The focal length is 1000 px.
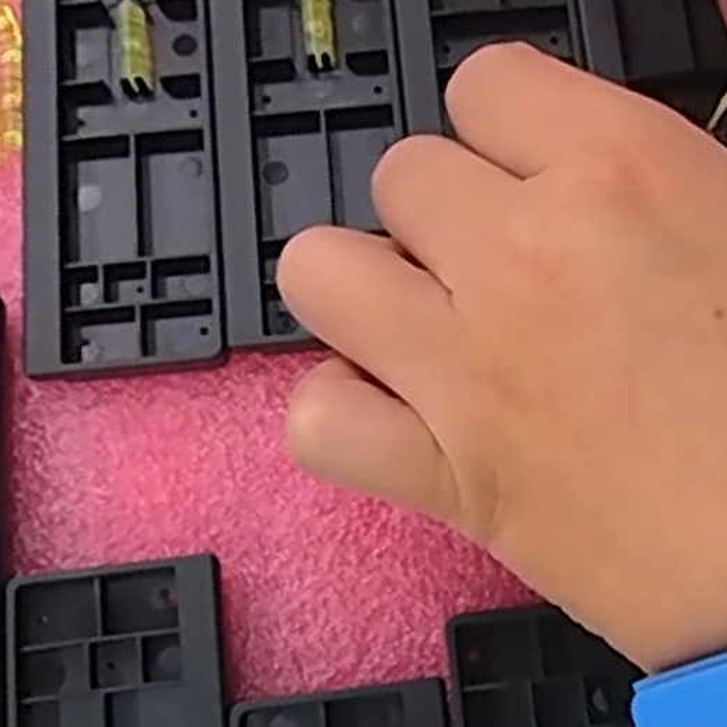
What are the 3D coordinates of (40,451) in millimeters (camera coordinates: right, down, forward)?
(-69, 20, 223)

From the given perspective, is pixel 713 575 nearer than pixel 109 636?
Yes

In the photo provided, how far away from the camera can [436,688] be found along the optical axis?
19.2 centimetres

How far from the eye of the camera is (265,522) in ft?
0.702

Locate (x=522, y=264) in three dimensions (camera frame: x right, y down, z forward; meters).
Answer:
(0.025, -0.015, 0.156)

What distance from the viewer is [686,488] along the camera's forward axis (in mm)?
139

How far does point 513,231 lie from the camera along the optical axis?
0.523 feet

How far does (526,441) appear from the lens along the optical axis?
157mm

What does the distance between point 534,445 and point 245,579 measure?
8.2 centimetres

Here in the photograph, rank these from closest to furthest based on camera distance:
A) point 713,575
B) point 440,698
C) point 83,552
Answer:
1. point 713,575
2. point 440,698
3. point 83,552

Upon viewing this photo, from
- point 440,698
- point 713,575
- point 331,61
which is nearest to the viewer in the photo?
point 713,575

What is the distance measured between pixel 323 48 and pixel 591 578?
0.478 feet

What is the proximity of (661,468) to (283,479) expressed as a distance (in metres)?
0.097

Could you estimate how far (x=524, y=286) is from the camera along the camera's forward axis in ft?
0.505

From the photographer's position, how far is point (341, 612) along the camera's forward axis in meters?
0.207

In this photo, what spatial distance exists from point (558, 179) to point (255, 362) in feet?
0.293

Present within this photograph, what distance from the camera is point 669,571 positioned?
141 millimetres

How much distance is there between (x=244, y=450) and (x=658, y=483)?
0.340ft

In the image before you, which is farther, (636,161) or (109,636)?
(109,636)

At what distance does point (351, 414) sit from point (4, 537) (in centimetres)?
9.2

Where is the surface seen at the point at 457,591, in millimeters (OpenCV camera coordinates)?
(20, 48, 205)

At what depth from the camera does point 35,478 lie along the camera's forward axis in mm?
221

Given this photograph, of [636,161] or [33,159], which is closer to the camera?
[636,161]
